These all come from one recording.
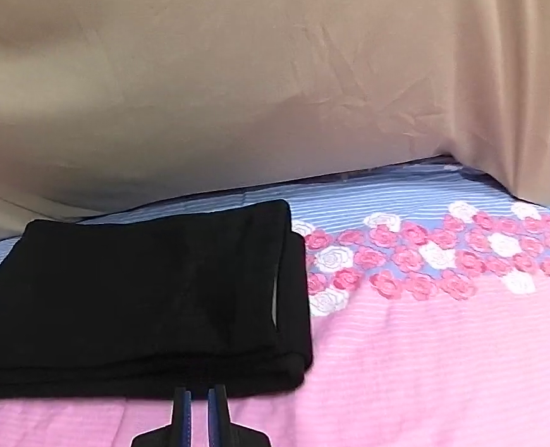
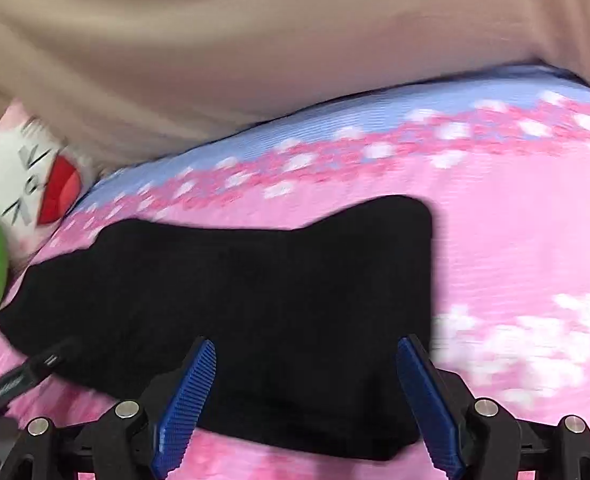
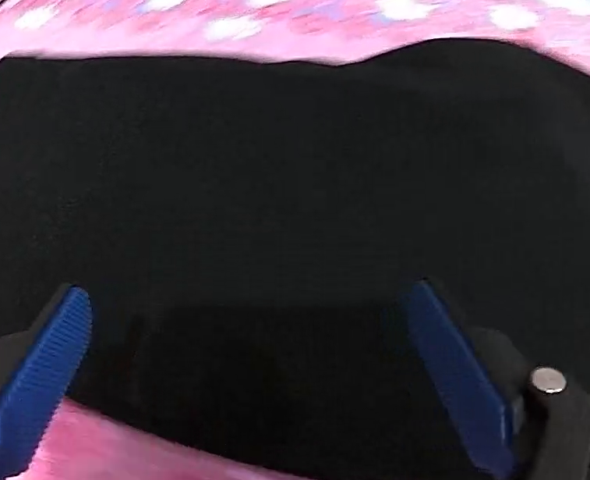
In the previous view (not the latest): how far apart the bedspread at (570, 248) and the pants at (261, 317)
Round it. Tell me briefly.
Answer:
About 23 cm apart.
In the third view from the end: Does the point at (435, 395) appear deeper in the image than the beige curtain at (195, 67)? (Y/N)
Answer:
N
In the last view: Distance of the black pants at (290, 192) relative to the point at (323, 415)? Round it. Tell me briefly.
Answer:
roughly 9 cm
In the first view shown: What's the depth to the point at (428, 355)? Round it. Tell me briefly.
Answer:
Roughly 26 cm from the viewpoint.
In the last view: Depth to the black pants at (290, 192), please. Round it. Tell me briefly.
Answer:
Depth: 20 cm.
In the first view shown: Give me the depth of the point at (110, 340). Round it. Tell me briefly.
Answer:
That's 23 cm.
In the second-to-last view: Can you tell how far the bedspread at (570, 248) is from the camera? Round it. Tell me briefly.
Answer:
The depth is 18 cm.
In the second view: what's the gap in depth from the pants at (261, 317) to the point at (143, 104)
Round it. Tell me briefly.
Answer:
About 28 cm further away.
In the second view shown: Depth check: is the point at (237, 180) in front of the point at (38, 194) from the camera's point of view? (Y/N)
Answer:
Y
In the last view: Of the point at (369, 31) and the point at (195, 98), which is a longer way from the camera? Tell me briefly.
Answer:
That's the point at (369, 31).
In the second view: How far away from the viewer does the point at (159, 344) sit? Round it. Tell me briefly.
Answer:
Looks like 25 cm.
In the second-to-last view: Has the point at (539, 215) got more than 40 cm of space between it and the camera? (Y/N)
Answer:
N
